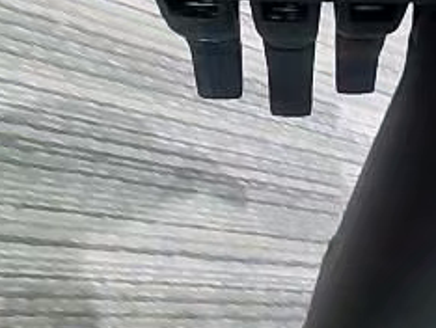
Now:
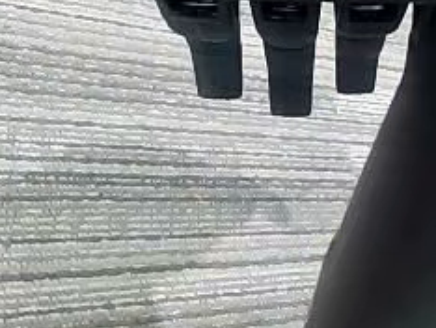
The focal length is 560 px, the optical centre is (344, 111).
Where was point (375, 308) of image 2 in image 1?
on the gripper
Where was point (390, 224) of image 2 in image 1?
on the gripper
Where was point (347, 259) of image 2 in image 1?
on the gripper
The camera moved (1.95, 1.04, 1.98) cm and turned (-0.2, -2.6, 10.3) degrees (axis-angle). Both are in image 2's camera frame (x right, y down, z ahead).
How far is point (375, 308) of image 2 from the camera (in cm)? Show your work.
Same point in image 1: it moves with the camera, so can't triangulate
Depth ≈ 6.9 cm
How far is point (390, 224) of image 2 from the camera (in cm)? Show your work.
Same point in image 1: it moves with the camera, so can't triangulate
Depth ≈ 6.6 cm
